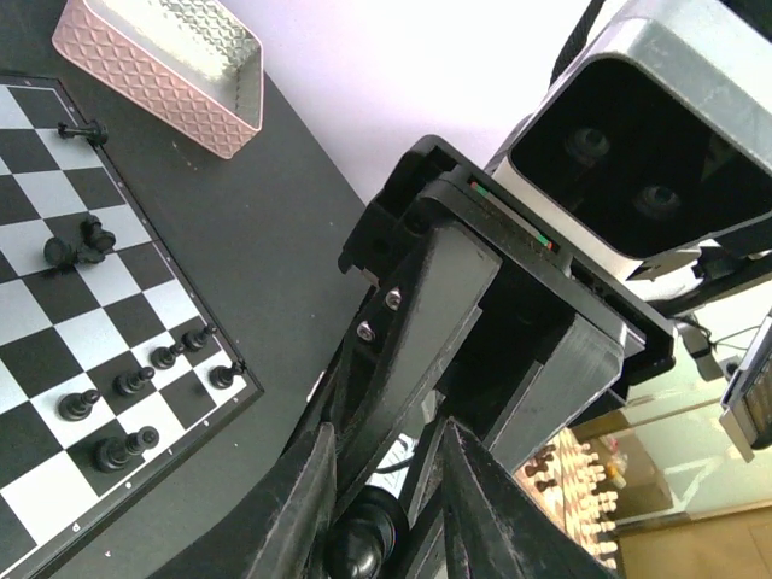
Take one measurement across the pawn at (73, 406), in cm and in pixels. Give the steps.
Physical span ≈ 2.2 cm
Endpoints: (57, 410), (97, 402)
Apparent span = √((97 - 57)² + (410 - 402)²) = 41 px
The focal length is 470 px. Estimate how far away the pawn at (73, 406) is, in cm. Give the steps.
Depth = focal length · physical span / apparent span = 470 · 2.2 / 41 = 25.2 cm
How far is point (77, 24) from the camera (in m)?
0.36
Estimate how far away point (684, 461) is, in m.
2.40
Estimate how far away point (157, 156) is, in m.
0.41
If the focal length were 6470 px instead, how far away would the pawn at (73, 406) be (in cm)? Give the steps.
Depth = focal length · physical span / apparent span = 6470 · 2.2 / 41 = 347.2 cm
